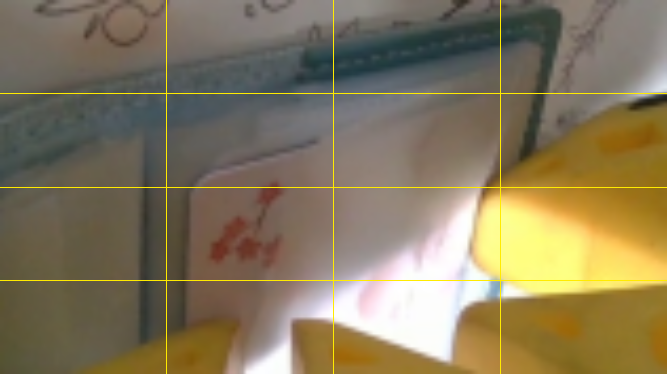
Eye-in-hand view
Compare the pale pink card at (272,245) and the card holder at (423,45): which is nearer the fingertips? The pale pink card.
